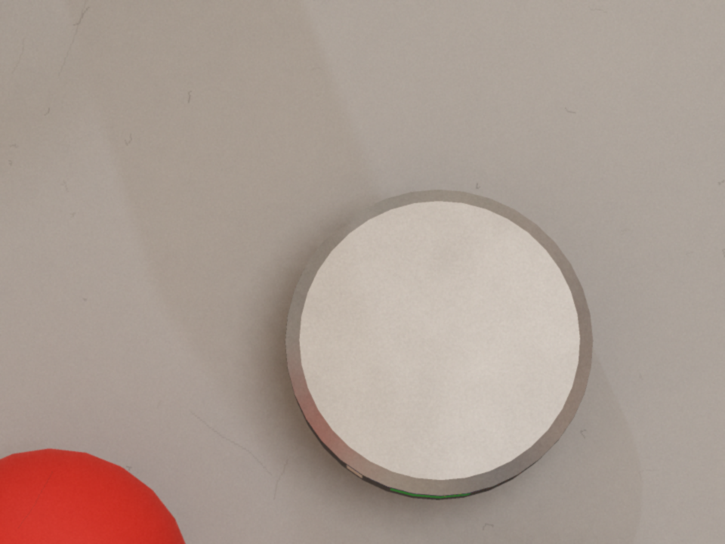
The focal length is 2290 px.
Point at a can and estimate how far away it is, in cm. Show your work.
Location: (438, 344)
Edge pixels: (329, 453), (546, 235)
Size in pixels = sqrt((546 - 329)**2 + (453 - 235)**2) = 308 px
Real size ~ 8.5 cm
Distance from the camera = focal length * real size / size in pixels = 2290 * 8.5 / 308 = 63.2 cm
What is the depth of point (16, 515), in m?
0.591
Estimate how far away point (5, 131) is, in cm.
67.4
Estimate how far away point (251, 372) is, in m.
0.664
